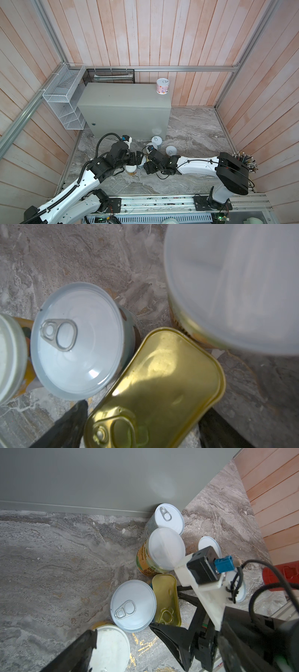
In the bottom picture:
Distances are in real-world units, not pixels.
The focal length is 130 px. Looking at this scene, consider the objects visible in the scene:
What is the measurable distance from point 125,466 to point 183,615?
0.298m

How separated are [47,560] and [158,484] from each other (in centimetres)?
23.2

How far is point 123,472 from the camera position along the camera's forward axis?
0.644 ft

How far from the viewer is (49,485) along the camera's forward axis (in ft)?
0.652

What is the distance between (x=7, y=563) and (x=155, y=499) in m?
0.272

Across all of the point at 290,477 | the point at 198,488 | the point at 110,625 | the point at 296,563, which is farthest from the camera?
the point at 290,477

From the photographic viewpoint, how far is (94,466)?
0.182 meters

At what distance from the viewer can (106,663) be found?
15.8 cm

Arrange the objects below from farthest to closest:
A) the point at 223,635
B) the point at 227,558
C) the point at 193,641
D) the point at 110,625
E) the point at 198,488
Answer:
the point at 198,488 > the point at 110,625 > the point at 193,641 > the point at 227,558 > the point at 223,635

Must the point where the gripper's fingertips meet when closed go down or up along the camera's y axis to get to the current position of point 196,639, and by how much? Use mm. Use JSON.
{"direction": "down", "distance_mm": 40}

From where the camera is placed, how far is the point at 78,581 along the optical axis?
0.235 metres

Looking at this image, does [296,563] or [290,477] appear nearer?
[296,563]

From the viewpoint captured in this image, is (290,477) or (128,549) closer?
(128,549)

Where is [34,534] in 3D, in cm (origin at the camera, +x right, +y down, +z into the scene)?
(-19.9, -4.1, 23.0)

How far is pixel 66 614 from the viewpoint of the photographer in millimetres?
216

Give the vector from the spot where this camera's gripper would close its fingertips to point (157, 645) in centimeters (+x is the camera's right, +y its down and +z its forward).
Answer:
(1.3, 11.3, 16.4)

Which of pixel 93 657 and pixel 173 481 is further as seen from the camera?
pixel 173 481

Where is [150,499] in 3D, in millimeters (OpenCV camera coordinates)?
(2, -117, 267)

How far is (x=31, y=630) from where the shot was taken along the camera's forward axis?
0.644 ft

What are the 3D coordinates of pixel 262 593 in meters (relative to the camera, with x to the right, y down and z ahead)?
(0.419, 0.116, 0.438)

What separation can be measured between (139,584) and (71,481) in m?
0.180

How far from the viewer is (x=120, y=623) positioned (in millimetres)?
187

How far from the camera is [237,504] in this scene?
1.715 feet

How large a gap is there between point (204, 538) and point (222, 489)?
13.34 inches

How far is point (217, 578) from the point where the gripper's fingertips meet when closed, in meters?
0.086

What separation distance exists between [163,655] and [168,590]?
0.130 m

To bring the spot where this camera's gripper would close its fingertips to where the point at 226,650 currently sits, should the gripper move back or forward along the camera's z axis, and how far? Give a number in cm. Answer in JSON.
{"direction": "back", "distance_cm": 1.7}
